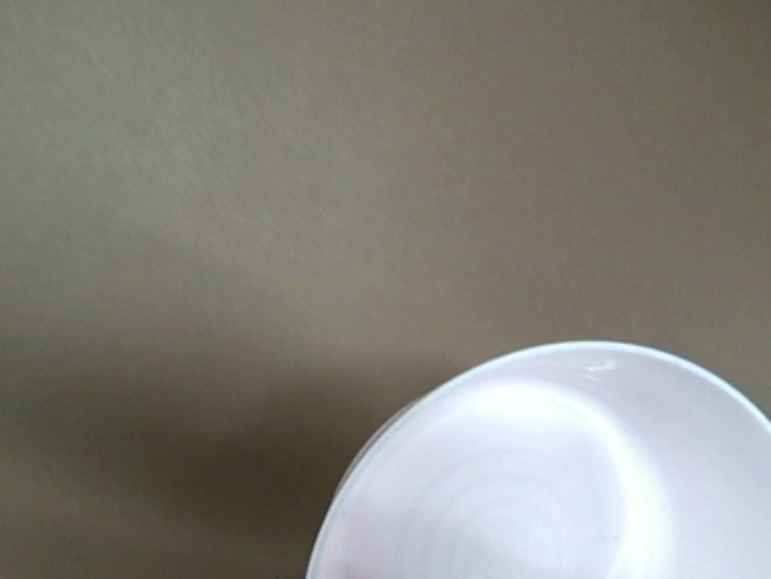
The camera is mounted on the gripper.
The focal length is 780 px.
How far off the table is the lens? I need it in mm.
about 266 millimeters
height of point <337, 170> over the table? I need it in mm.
about 0 millimeters
